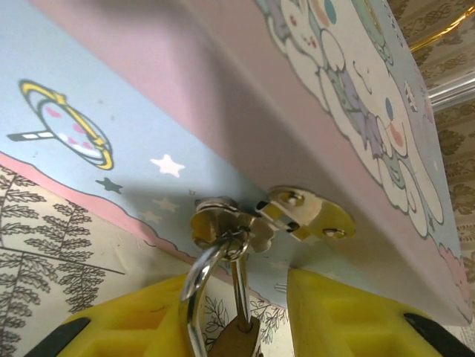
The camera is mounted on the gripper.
Question: On which side should I place a label so it stays clear of the tin located at (111, 89), left or right?
Answer: right

Question: Would the horizontal pixel coordinate of the centre be larger than that of the tin located at (111, 89)?
Answer: yes

